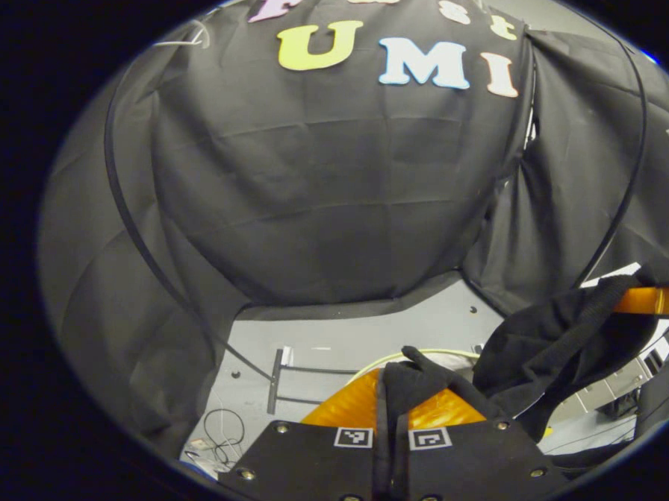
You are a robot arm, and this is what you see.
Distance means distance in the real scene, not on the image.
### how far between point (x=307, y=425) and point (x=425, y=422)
About 4.7 centimeters.

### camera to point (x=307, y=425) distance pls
About 7.0 centimeters.

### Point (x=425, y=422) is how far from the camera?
About 6.6 centimeters.

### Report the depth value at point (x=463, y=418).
About 6.3 centimeters.

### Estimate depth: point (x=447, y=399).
About 8.0 centimeters.

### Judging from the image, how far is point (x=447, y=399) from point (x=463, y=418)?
About 1.7 centimeters.

